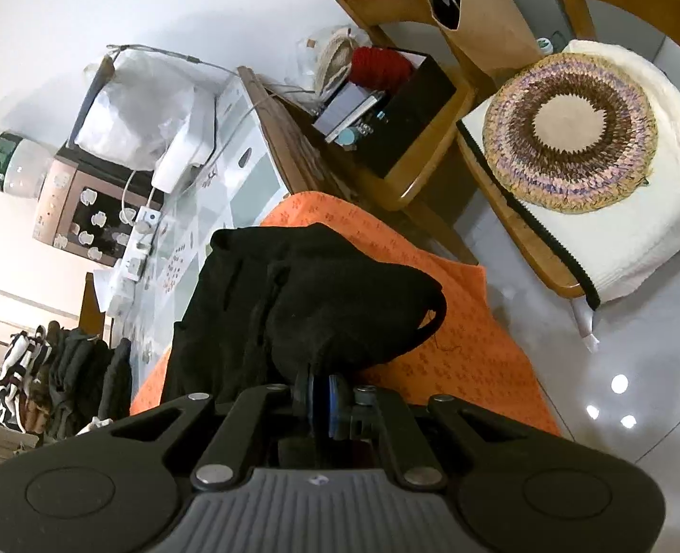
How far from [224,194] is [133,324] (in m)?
0.46

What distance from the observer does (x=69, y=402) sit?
1.738 feet

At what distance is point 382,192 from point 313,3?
639 millimetres

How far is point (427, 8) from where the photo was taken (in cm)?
58.2

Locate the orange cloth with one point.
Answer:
(464, 362)

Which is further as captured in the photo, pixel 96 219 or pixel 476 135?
pixel 96 219

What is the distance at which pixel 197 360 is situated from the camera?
0.36 meters

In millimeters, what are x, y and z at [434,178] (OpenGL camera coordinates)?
(207, 214, -740)

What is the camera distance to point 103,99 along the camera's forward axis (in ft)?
1.69

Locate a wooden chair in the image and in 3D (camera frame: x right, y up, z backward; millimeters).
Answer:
[530,245], at (304, 51, -509)

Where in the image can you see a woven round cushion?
(568,128)

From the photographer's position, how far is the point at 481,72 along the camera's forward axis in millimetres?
628

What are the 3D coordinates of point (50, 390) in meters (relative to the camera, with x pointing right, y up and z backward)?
(-0.577, -0.226, -0.511)

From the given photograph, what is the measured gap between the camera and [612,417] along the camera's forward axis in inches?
24.92

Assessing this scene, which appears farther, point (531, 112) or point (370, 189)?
point (370, 189)

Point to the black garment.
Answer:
[311,295]

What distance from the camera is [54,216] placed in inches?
29.11

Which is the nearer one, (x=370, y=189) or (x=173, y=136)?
(x=173, y=136)

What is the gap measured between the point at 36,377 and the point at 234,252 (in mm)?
577

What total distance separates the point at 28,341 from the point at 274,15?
1045mm

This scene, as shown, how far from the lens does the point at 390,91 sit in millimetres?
756
